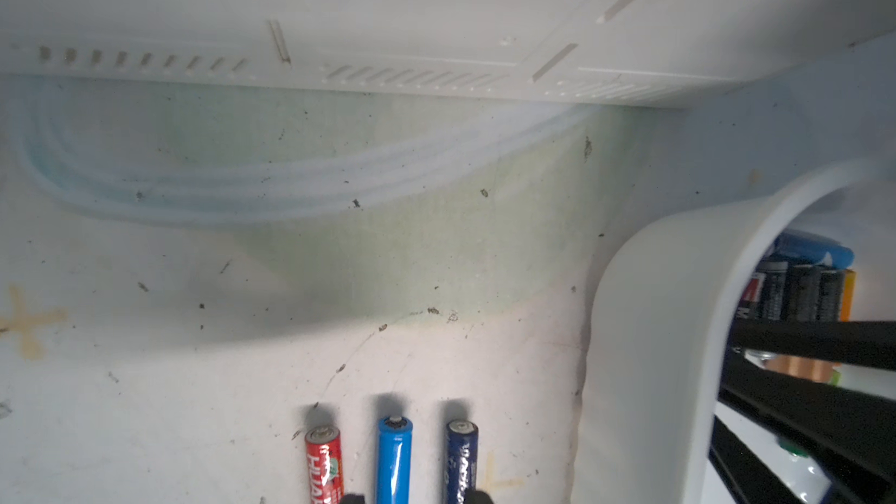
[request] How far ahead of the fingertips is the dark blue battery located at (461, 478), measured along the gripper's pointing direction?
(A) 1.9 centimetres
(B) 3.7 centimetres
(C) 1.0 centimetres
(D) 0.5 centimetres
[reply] B
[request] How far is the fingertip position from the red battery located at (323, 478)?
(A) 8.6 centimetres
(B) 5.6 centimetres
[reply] B
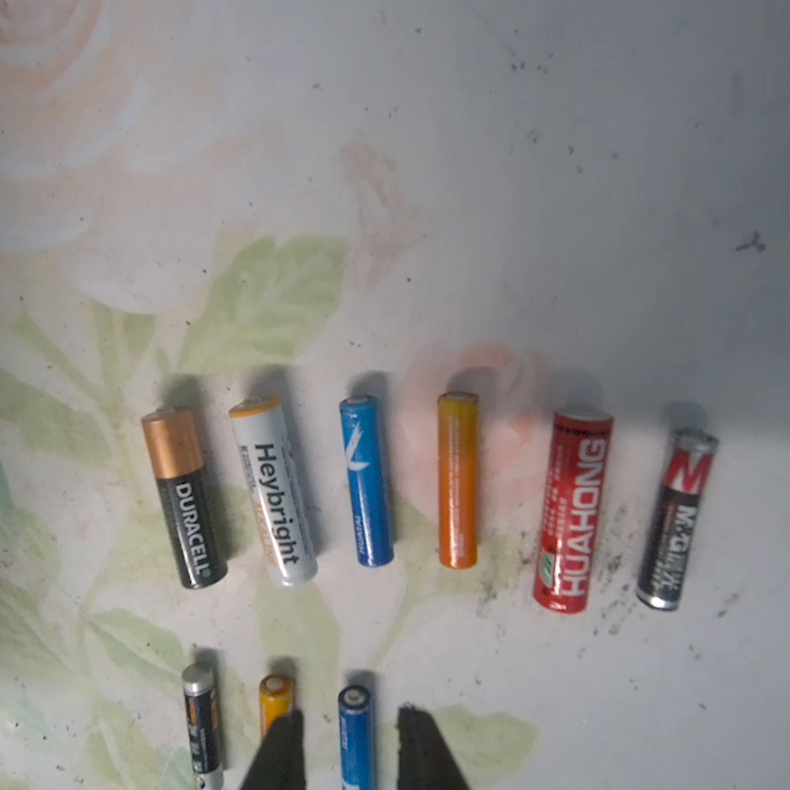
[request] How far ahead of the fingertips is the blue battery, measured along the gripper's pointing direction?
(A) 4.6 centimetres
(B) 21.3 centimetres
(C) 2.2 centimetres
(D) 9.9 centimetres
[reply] A
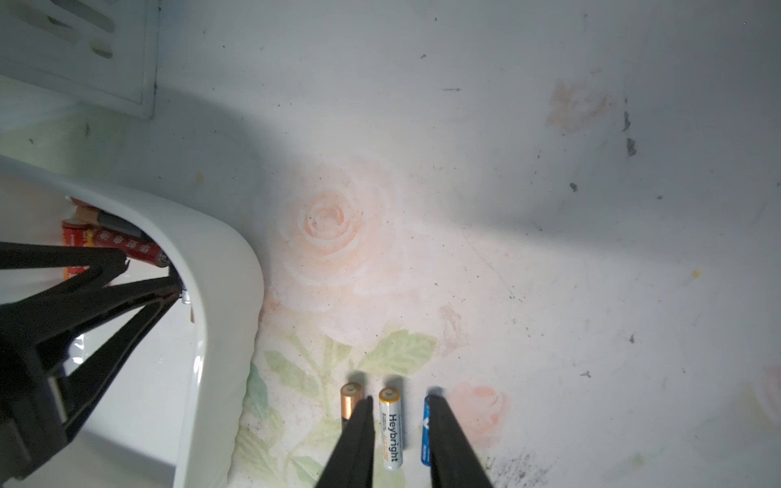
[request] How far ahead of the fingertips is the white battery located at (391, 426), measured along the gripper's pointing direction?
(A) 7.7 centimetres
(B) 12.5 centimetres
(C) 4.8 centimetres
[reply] C
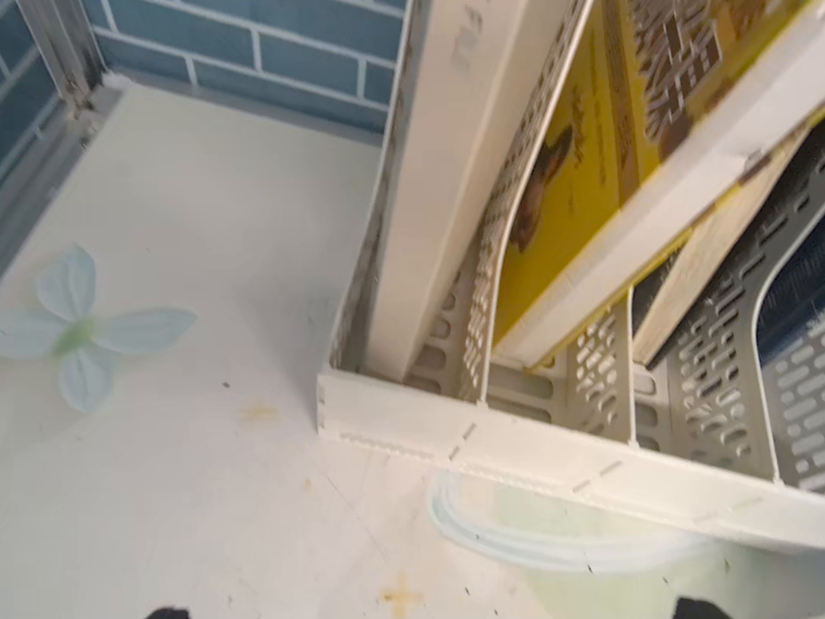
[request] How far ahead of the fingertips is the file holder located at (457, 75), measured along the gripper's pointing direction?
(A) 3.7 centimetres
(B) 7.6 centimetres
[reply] B
